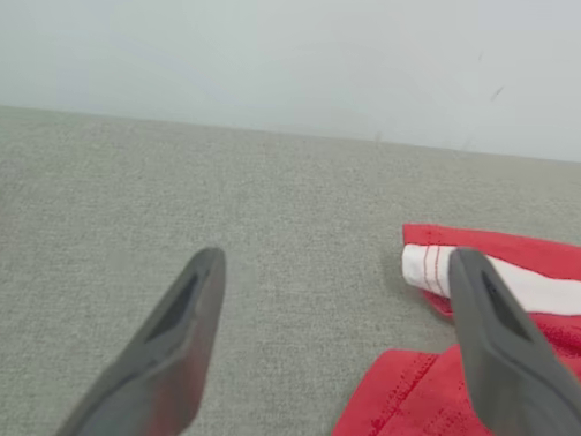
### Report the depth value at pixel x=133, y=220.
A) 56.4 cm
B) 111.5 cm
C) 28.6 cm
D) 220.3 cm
C

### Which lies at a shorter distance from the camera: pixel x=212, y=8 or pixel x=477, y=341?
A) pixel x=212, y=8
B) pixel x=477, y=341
B

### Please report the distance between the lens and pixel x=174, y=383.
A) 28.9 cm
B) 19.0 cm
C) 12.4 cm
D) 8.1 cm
D

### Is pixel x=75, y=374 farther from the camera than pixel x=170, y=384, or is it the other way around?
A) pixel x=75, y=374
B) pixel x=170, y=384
A

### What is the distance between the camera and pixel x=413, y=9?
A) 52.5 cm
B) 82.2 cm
A

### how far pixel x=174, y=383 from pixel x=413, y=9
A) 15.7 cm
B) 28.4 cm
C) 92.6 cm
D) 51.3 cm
D

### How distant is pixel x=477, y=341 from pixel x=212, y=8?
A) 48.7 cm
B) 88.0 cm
A

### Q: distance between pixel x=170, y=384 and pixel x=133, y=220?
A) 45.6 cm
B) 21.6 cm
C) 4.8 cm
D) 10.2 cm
B

